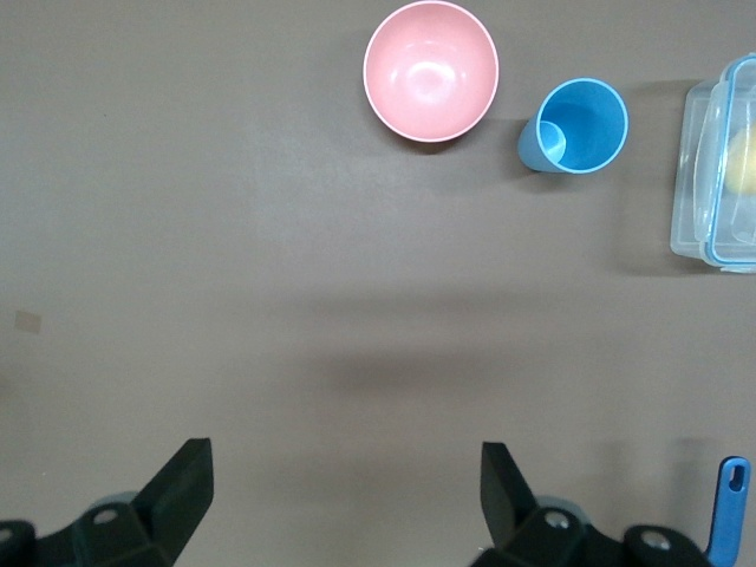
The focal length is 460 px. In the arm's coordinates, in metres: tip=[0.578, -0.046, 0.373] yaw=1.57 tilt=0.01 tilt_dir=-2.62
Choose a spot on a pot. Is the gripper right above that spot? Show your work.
Pot: at (430, 73)
Spot straight below the gripper: (370, 303)
Gap right in the image ≈ 0.069 m
Gap up in the image ≈ 0.250 m
Image right, in the arm's axes = (cos(yaw), sin(yaw)) = (cos(1.57), sin(1.57)) = (0.001, 1.000)
Image up, in the arm's axes = (-sin(yaw), cos(yaw)) = (-1.000, 0.001)
Move = gap right × image right + gap up × image up = 0.069 × (0.001, 1.000) + 0.250 × (-1.000, 0.001) = (-0.250, 0.069) m
Target = tip + move = (0.578, -0.046) + (-0.250, 0.069) = (0.328, 0.023) m
Length of the move = √((-0.250)² + 0.069²) = 0.259 m
Lined up (within 0.02 m)? 0.259 ≥ 0.02, so no
